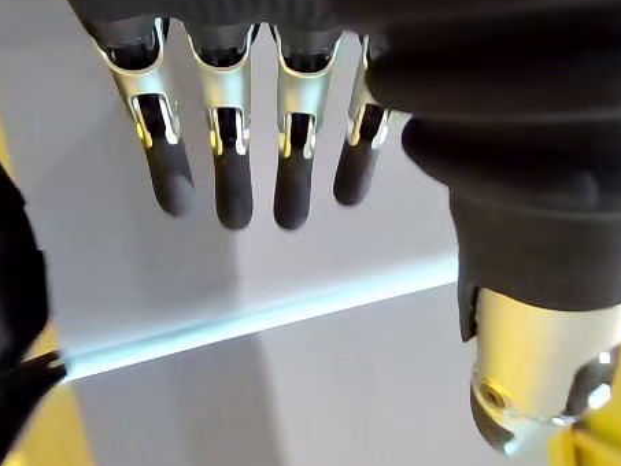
What's the depth of pixel [370, 67] in this frame?
(a) 7 cm (b) 9 cm
-> a
At what distance from the camera does pixel [612, 317] appear?
(a) 4 cm (b) 8 cm
-> b
Give me the depth of pixel [566, 328].
(a) 17 cm (b) 9 cm (c) 5 cm (d) 32 cm
-> b
Say the depth of pixel [167, 304].
(a) 40 cm (b) 67 cm
-> b
what depth is pixel [546, 295] at
(a) 8 cm (b) 5 cm
-> a
Not the pixel distance, the real one: how far is pixel [167, 304] from pixel [95, 30]?
(a) 8 cm (b) 16 cm (c) 64 cm (d) 32 cm
-> c
Find the real distance, not the image one, between pixel [440, 151] and pixel [612, 317].
(a) 18 cm (b) 33 cm (c) 5 cm (d) 10 cm
-> c
